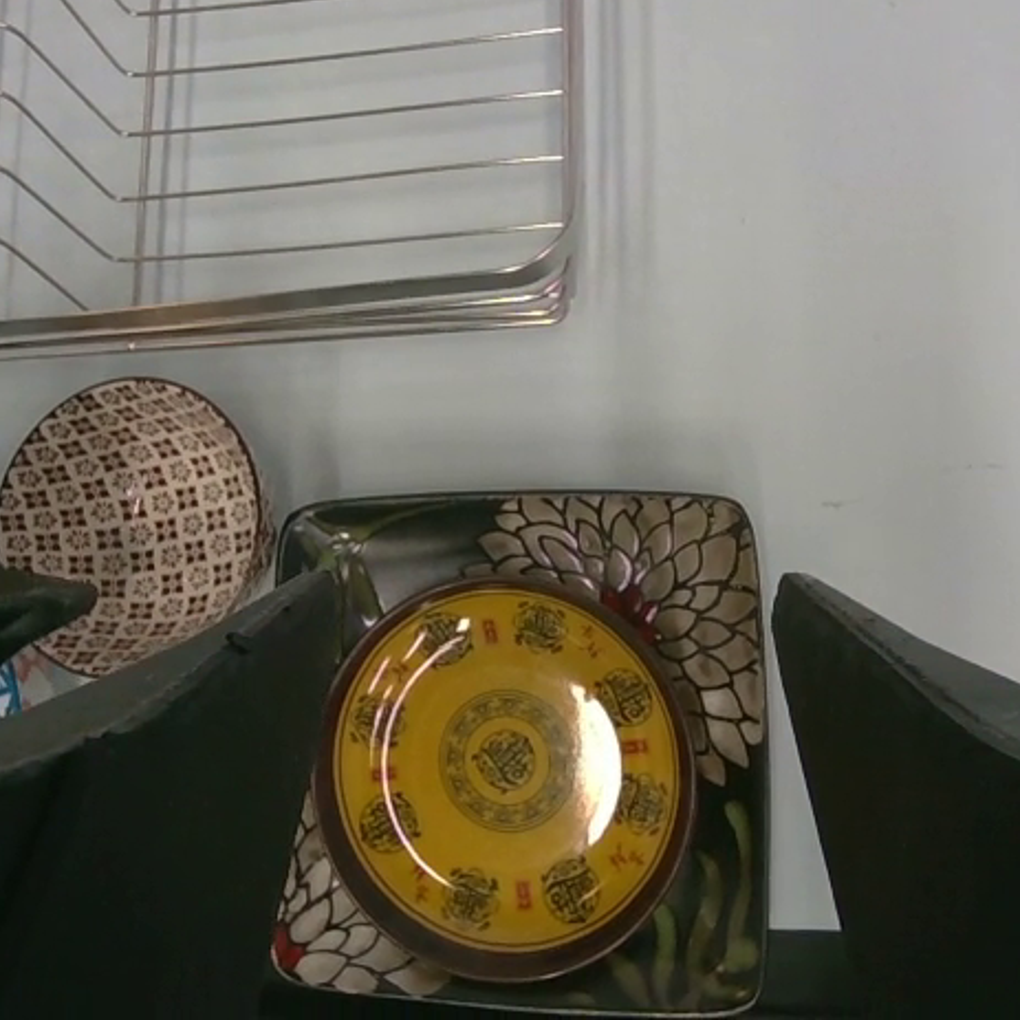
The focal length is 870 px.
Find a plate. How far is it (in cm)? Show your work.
Pixel: (503, 778)
Edges: (471, 977), (539, 585)
Size in the image = √((539 - 471)² + (977 - 585)²) = 398 px
Physical size ≈ 14.9 cm
Distance from the camera = focal length × physical size / size in the image = 870 × 14.9 / 398 = 32.6 cm
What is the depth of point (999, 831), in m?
0.072
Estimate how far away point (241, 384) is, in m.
0.395
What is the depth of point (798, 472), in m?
0.348
